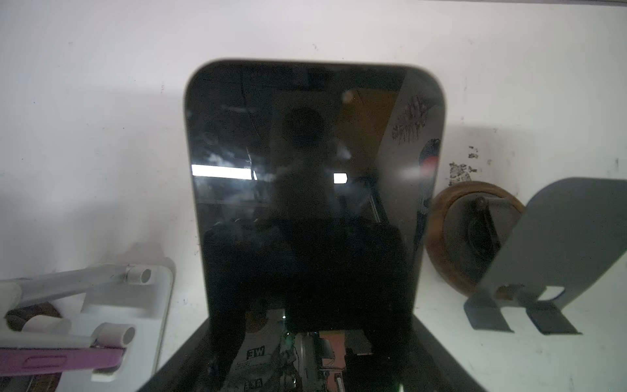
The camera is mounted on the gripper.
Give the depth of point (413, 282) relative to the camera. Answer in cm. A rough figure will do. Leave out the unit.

7

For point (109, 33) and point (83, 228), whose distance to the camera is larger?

point (109, 33)

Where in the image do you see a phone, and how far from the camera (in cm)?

(305, 186), 7cm

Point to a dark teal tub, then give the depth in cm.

Not in frame.

